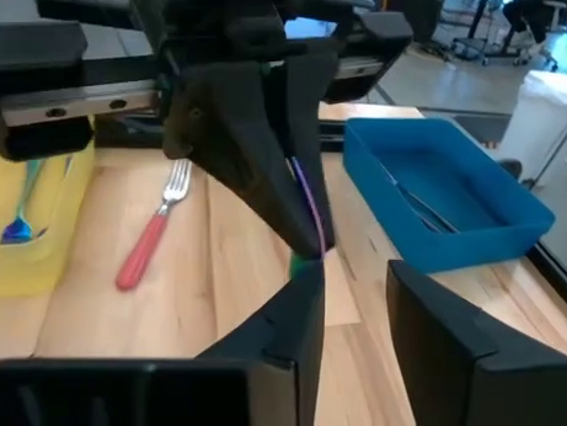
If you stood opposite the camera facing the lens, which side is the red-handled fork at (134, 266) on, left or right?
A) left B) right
B)
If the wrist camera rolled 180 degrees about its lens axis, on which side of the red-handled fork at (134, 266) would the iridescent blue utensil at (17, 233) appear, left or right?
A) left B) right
B)
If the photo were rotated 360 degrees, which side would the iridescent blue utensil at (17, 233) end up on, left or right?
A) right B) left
B)
